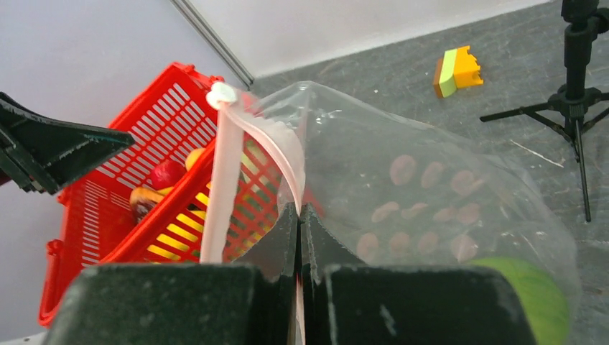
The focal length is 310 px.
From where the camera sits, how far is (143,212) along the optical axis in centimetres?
59.5

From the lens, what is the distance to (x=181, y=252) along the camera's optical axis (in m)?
0.359

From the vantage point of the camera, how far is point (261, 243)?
0.094 meters

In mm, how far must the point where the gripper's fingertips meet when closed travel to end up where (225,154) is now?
50

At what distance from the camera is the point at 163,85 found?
654 millimetres

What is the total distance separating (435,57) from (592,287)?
437mm

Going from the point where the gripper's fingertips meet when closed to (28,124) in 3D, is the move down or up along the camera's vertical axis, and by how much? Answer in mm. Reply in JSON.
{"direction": "up", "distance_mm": 58}

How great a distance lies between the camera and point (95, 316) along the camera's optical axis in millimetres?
31

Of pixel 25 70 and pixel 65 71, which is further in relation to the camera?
pixel 65 71

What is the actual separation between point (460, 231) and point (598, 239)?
0.121 m

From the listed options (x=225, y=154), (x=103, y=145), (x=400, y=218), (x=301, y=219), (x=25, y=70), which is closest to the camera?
(x=301, y=219)

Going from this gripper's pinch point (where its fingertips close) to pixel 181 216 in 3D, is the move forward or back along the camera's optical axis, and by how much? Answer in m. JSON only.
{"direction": "forward", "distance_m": 0.196}

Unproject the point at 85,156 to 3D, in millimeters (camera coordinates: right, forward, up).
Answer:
(-206, 293, 16)

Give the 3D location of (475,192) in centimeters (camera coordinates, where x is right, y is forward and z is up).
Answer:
(20.4, 36.6, -2.3)

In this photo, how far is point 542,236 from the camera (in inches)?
12.59

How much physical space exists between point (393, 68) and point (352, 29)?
174mm

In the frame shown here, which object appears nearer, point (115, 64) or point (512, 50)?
point (512, 50)

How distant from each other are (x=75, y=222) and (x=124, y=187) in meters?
0.206

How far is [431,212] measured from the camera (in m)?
0.354

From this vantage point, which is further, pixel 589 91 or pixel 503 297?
pixel 589 91

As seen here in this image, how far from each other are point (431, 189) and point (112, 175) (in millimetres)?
640

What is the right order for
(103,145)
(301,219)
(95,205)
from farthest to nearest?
1. (95,205)
2. (103,145)
3. (301,219)

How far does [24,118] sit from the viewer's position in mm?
259

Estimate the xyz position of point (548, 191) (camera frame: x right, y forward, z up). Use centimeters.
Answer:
(27.8, 34.8, -2.0)

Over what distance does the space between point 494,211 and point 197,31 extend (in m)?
0.892

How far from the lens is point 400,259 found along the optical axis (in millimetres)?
321

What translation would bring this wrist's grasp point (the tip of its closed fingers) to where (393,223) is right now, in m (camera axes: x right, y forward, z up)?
(0.101, 0.191, -0.038)
